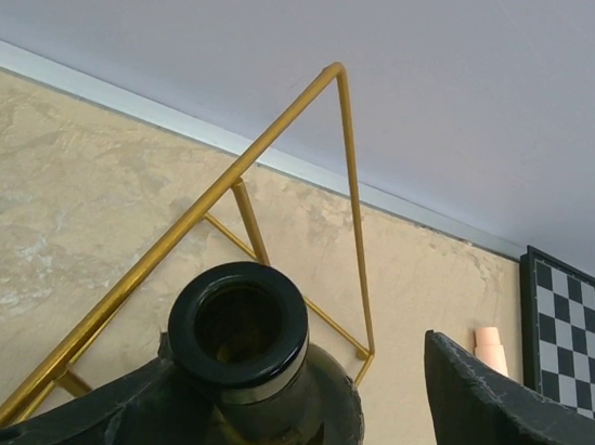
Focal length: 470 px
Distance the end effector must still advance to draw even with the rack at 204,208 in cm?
roughly 4.2 cm
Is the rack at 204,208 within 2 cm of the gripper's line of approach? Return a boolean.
false
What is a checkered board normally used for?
It is normally used for playing games such as chess or checkers.
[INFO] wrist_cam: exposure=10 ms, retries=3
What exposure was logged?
The logged exposure was 10 ms.
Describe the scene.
A dark bottle-like object with a round, open-looking black top is close to the camera, beside a gold-coloured metal frame. Behind them is a mottled beige surface that meets a plain pale wall. A black-and-white checkered board and a small peach-coloured object are at the right, and dark gripper fingers show along the bottom.
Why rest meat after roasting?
Resting helps the meat keep more of its juices when it is cut.
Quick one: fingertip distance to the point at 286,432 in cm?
roughly 3.1 cm
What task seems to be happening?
Handling a bottle at a rack
